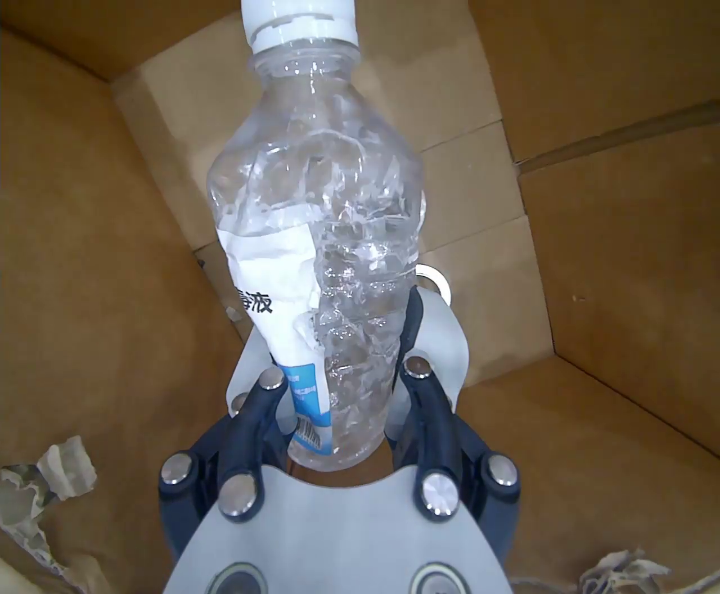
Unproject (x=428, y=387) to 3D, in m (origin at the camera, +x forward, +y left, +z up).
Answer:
(0.082, -0.022, -0.025)

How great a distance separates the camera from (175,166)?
0.579ft

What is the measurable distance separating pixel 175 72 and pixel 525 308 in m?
0.29

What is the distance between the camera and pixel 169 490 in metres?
0.07

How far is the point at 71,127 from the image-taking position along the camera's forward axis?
0.12m

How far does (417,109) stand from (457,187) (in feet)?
0.18

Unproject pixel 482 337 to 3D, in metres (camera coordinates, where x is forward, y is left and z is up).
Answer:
(0.217, -0.102, -0.028)

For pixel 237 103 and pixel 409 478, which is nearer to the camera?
pixel 409 478

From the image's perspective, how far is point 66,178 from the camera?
117mm

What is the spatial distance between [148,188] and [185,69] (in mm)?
79

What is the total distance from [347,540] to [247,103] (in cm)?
22.0

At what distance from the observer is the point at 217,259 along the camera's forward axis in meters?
0.20

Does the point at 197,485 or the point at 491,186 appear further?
the point at 491,186

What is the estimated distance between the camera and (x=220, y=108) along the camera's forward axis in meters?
0.17

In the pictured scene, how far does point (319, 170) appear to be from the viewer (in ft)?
0.23

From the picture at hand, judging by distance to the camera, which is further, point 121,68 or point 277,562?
point 121,68

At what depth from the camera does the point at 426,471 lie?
0.221 feet
